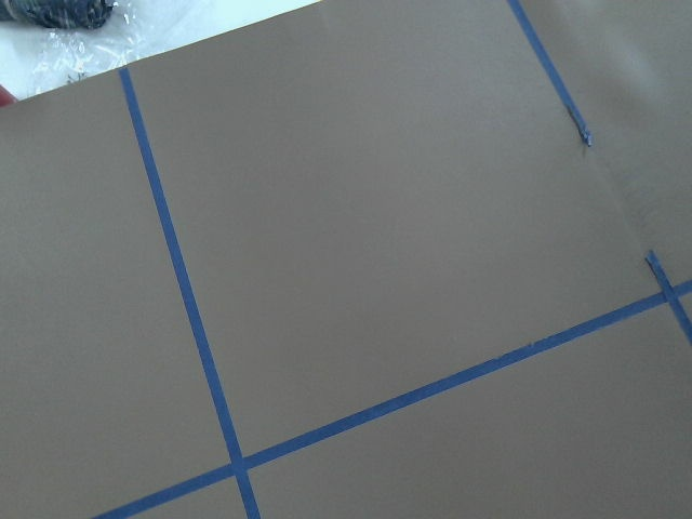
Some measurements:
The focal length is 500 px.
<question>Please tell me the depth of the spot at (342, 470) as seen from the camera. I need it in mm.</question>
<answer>about 411mm</answer>
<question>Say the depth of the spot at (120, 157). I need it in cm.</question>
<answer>about 48.5cm</answer>
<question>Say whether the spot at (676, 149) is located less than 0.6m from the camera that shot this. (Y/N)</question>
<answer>Y</answer>
